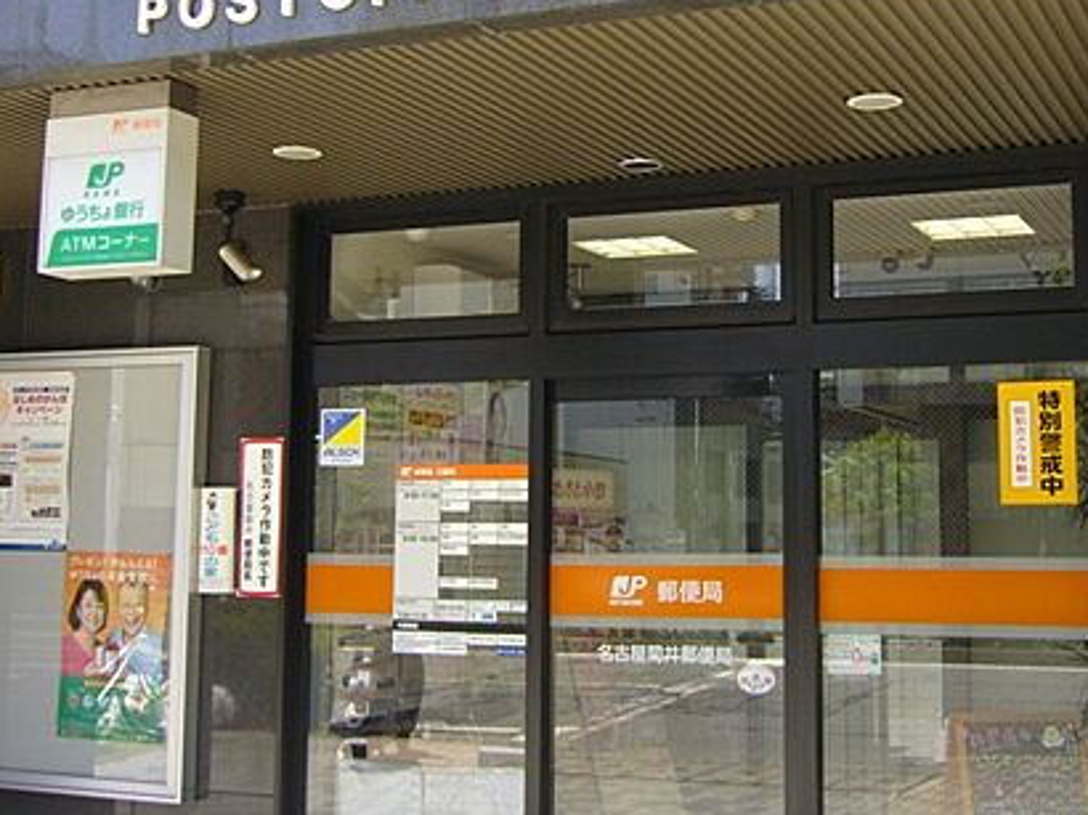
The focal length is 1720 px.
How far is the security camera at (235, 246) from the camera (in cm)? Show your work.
Edge pixels: (222, 189), (247, 285)
Actual span ≈ 38.1 cm
Span in pixels = sqrt((247 - 222)^2 + (285 - 189)^2) = 99 px
Depth = focal length * actual span / span in pixels = 1720 * 38.1 / 99 = 661.9 cm
